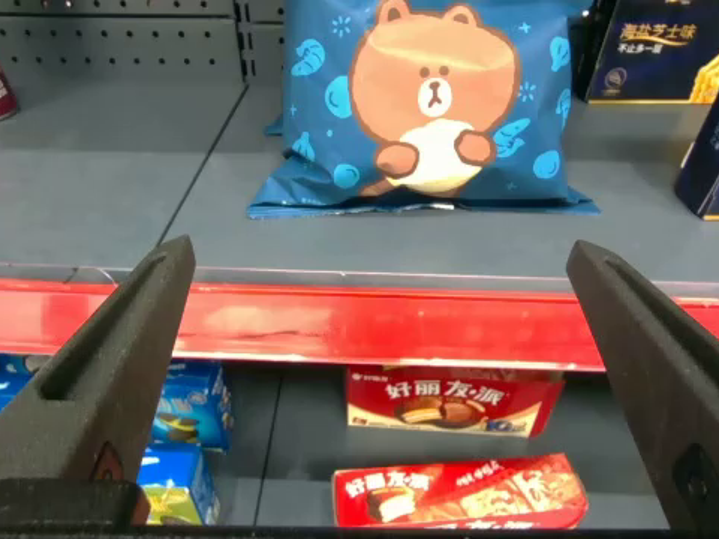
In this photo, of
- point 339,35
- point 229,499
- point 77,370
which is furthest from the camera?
point 229,499

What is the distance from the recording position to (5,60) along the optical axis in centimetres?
47.2

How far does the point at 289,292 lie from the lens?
0.845ft

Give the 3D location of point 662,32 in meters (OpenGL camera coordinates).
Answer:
(0.261, 0.204, -0.422)

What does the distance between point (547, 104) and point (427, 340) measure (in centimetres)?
14.8

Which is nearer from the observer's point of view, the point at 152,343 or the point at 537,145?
the point at 152,343

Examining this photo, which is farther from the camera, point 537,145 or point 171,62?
point 171,62

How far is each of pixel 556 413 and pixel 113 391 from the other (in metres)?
0.712

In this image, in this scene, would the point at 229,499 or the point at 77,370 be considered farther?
the point at 229,499

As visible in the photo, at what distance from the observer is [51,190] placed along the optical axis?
1.061 feet

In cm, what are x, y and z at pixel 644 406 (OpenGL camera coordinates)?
(5.5, -2.6, -9.4)

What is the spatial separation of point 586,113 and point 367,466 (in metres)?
0.477

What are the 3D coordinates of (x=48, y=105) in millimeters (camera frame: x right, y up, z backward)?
(-279, 147, -432)

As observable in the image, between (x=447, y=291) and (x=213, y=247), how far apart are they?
0.433 feet

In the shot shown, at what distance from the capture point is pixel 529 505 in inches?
19.08

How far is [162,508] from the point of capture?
0.492 m

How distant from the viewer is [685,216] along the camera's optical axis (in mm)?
313

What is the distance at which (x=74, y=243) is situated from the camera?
27.9cm

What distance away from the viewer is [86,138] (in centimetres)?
38.3

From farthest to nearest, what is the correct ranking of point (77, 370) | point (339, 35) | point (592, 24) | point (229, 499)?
point (229, 499)
point (592, 24)
point (339, 35)
point (77, 370)

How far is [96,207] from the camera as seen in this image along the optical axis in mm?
308

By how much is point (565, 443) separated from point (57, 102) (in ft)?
2.320

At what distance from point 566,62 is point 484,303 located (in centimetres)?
14.2
